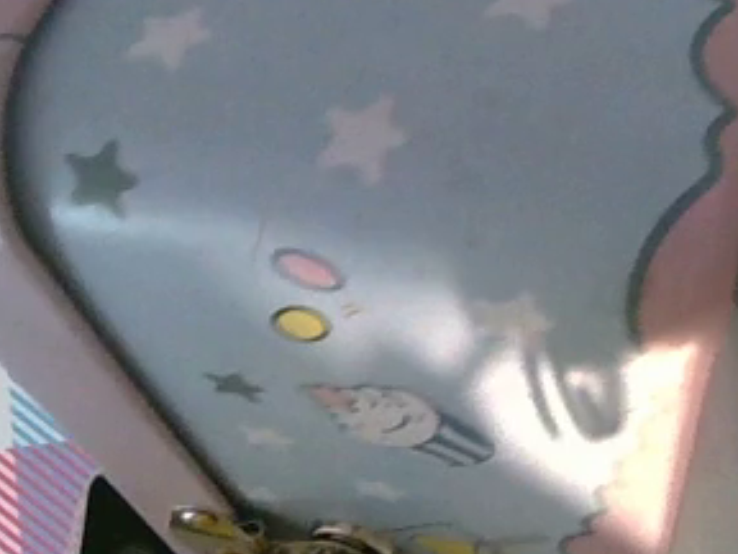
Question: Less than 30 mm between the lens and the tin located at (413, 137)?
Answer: No

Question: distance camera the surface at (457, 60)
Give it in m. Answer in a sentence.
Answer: The camera is separated from the surface at (457, 60) by 0.077 m.

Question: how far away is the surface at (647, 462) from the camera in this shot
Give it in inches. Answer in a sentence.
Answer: The camera sees the surface at (647, 462) at a depth of 3.5 in.

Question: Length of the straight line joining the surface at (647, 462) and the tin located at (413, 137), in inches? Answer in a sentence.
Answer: Measured point to point, the surface at (647, 462) and the tin located at (413, 137) are 1.5 in apart.

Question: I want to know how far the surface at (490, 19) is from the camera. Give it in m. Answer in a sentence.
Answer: From the lens, the surface at (490, 19) is about 0.078 m away.

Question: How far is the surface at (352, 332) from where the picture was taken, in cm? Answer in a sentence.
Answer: The surface at (352, 332) has a depth from the camera of 8.3 cm.

